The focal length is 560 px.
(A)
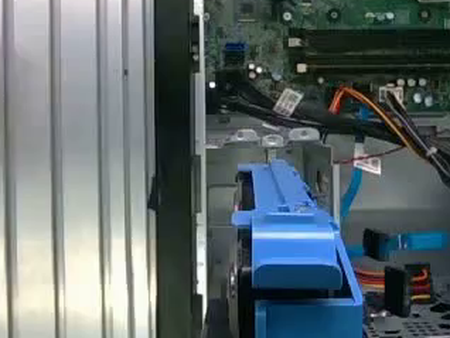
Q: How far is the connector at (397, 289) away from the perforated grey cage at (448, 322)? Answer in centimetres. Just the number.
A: 13.2
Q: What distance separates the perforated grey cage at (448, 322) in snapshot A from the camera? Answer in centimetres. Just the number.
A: 40.6
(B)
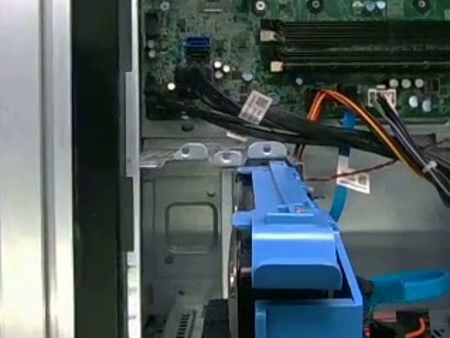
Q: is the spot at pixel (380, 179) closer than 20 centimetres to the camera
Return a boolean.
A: false
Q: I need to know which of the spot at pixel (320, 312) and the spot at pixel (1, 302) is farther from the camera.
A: spot at pixel (1, 302)
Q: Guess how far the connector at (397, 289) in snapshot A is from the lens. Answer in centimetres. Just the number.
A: 30.2
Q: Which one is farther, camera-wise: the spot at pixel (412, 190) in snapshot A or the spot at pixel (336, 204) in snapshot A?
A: spot at pixel (412, 190) in snapshot A
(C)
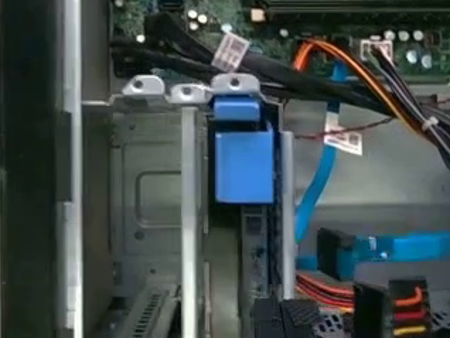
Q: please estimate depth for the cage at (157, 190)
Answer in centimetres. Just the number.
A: 37.0
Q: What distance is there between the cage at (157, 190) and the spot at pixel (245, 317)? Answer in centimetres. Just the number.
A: 16.4
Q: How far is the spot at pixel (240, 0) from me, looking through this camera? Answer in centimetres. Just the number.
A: 33.9
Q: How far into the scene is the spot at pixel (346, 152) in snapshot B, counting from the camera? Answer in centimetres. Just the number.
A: 35.0
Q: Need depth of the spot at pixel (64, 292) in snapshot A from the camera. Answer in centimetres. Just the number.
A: 49.7
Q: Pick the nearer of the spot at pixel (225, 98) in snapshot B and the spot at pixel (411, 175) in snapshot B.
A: spot at pixel (225, 98) in snapshot B
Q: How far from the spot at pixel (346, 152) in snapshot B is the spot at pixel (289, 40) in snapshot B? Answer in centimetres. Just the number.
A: 8.7
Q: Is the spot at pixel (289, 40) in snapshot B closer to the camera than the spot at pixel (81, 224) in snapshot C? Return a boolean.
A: false
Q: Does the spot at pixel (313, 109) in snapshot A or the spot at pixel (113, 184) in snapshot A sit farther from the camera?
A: spot at pixel (113, 184) in snapshot A
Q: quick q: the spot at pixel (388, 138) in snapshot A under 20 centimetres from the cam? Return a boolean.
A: false
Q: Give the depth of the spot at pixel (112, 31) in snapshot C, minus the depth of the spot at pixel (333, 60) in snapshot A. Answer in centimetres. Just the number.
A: -9.8
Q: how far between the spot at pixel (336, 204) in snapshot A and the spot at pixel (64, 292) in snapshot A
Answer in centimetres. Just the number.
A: 27.4
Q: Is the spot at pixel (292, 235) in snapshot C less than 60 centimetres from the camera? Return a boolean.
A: true
